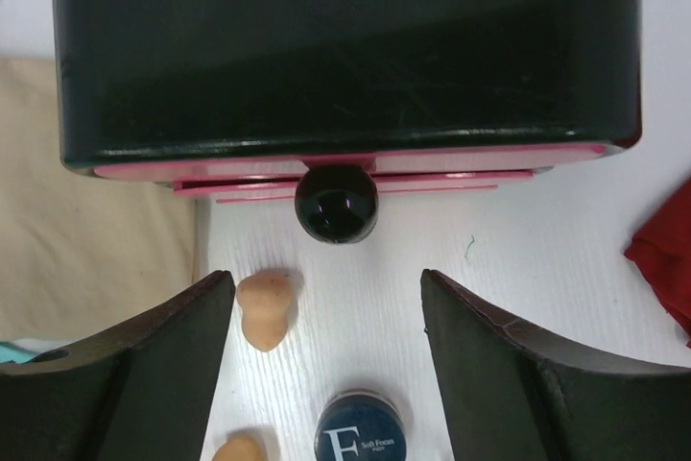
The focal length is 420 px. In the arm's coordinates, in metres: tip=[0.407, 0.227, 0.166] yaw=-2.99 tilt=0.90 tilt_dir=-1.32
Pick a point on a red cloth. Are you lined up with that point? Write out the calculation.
Red cloth: at (681, 252)
Spot straight below the gripper: (351, 256)
Offset right in the image ≈ 0.210 m
Offset up in the image ≈ 0.005 m
Image right, in the arm's axes = (cos(yaw), sin(yaw)) = (cos(-2.99), sin(-2.99)) = (-0.989, -0.151)
Image up, in the arm's axes = (-sin(yaw), cos(yaw)) = (0.151, -0.989)
Move = offset right × image right + offset up × image up = 0.210 × (-0.989, -0.151) + 0.005 × (0.151, -0.989) = (-0.207, -0.037) m
New position = tip + move = (0.407, 0.227) + (-0.207, -0.037) = (0.200, 0.190) m
Length of the move = √((-0.207)² + (-0.037)²) = 0.210 m
Lined up (within 0.02 m)? 0.210 ≥ 0.02, so no
